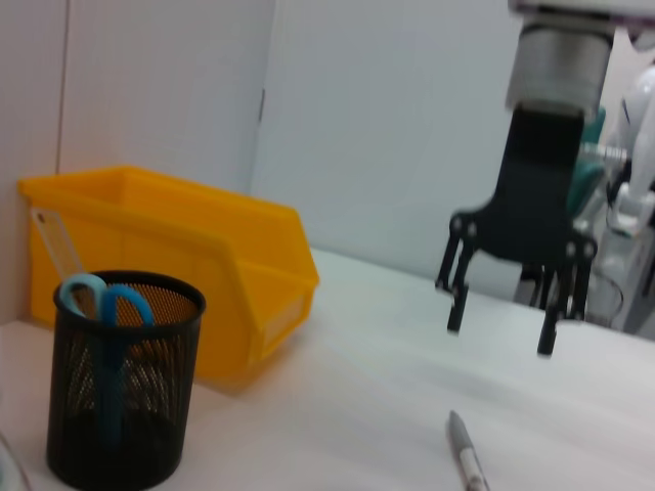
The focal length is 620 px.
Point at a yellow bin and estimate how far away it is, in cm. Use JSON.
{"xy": [236, 287], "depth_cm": 45.2}
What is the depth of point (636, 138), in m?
1.89
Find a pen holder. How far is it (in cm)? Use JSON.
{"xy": [124, 389], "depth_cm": 33.6}
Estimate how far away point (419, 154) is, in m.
0.84
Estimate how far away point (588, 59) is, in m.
0.39
